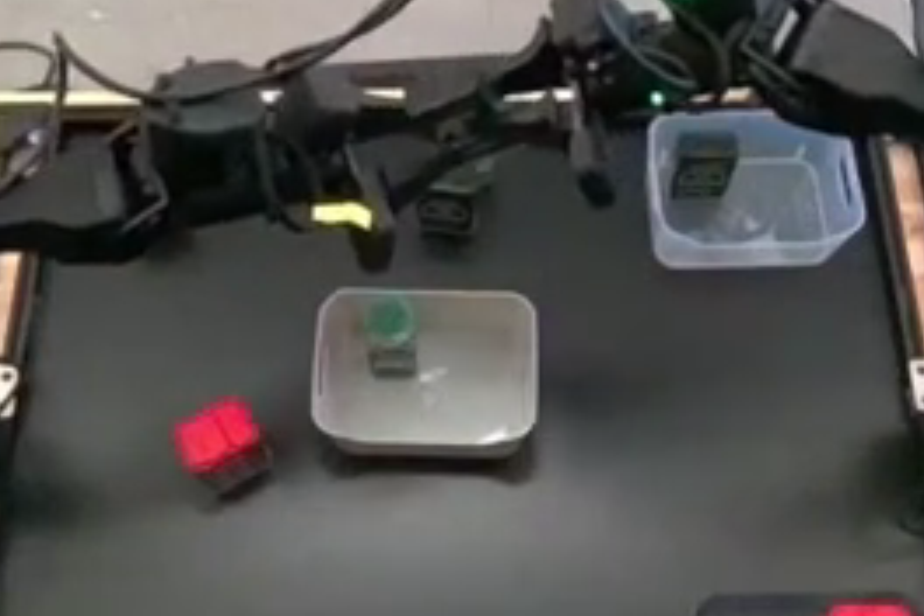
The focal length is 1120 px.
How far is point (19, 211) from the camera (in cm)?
72.5
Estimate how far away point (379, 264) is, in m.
0.790
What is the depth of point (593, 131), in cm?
73.9
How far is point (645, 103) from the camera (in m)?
0.769
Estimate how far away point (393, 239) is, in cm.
76.9
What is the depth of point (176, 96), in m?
0.706
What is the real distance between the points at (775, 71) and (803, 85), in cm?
2.0
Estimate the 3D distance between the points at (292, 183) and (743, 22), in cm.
32.3
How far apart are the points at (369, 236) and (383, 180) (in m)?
0.051
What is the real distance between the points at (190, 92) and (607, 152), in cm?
27.2
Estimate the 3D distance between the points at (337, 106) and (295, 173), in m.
0.062
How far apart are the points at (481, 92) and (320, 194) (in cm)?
14.0
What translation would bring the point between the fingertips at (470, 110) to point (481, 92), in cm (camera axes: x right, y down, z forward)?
0.8, -1.4, 0.7
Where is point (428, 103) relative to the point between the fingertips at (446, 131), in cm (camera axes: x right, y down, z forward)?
-1.3, -2.2, 0.5
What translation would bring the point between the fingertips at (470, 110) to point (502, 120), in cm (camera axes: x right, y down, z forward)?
2.2, 1.1, -2.6
